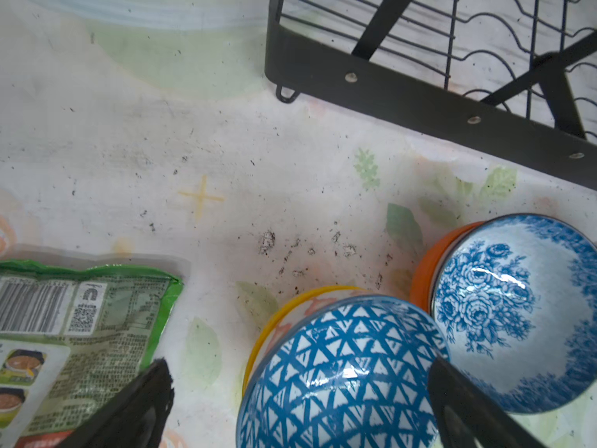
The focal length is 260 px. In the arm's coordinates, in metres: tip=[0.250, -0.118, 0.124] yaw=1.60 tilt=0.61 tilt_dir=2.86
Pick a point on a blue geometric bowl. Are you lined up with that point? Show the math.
Blue geometric bowl: pixel (340, 385)
Going straight down, the gripper lands at: (268, 312)
Error right in the image ≈ 0.047 m
Error up in the image ≈ -0.040 m
Image right, in the arm's axes = (cos(yaw), sin(yaw)) = (cos(1.60), sin(1.60)) = (-0.029, 1.000)
Image up, in the arm's axes = (-sin(yaw), cos(yaw)) = (-1.000, -0.029)
Move = error right · image right + error up · image up = 0.047 · (-0.029, 1.000) + (-0.040) · (-1.000, -0.029) = (0.039, 0.048) m
Target = tip + move = (0.250, -0.118) + (0.039, 0.048) = (0.289, -0.070) m
Distance to move = √(0.039² + 0.048²) = 0.062 m
Lined up (within 0.02 m)? 0.062 ≥ 0.02, so no
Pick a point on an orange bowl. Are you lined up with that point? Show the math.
Orange bowl: pixel (428, 264)
Going straight down, the gripper lands at: (268, 312)
Error right in the image ≈ 0.107 m
Error up in the image ≈ 0.036 m
Image right, in the arm's axes = (cos(yaw), sin(yaw)) = (cos(1.60), sin(1.60)) = (-0.029, 1.000)
Image up, in the arm's axes = (-sin(yaw), cos(yaw)) = (-1.000, -0.029)
Move = error right · image right + error up · image up = 0.107 · (-0.029, 1.000) + 0.036 · (-1.000, -0.029) = (-0.039, 0.106) m
Target = tip + move = (0.250, -0.118) + (-0.039, 0.106) = (0.211, -0.012) m
Distance to move = √((-0.039)² + 0.106²) = 0.113 m
Lined up (within 0.02 m)? 0.113 ≥ 0.02, so no
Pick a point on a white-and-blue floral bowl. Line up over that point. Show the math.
White-and-blue floral bowl: pixel (523, 312)
Going straight down, the gripper lands at: (268, 312)
Error right in the image ≈ 0.194 m
Error up in the image ≈ 0.000 m
Image right, in the arm's axes = (cos(yaw), sin(yaw)) = (cos(1.60), sin(1.60)) = (-0.029, 1.000)
Image up, in the arm's axes = (-sin(yaw), cos(yaw)) = (-1.000, -0.029)
Move = error right · image right + error up · image up = 0.194 · (-0.029, 1.000) + 0.000 · (-1.000, -0.029) = (-0.006, 0.194) m
Target = tip + move = (0.250, -0.118) + (-0.006, 0.194) = (0.244, 0.076) m
Distance to move = √((-0.006)² + 0.194²) = 0.194 m
Lined up before the move (within 0.02 m)? 0.194 ≥ 0.02, so no
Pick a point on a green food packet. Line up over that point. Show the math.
Green food packet: pixel (57, 324)
Going straight down, the gripper lands at: (268, 312)
Error right in the image ≈ -0.127 m
Error up in the image ≈ 0.004 m
Image right, in the arm's axes = (cos(yaw), sin(yaw)) = (cos(1.60), sin(1.60)) = (-0.029, 1.000)
Image up, in the arm's axes = (-sin(yaw), cos(yaw)) = (-1.000, -0.029)
Move = error right · image right + error up · image up = -0.127 · (-0.029, 1.000) + 0.004 · (-1.000, -0.029) = (0.000, -0.127) m
Target = tip + move = (0.250, -0.118) + (0.000, -0.127) = (0.250, -0.245) m
Distance to move = √(0.000² + (-0.127)²) = 0.127 m
Lined up before the move (within 0.02 m)? 0.127 ≥ 0.02, so no
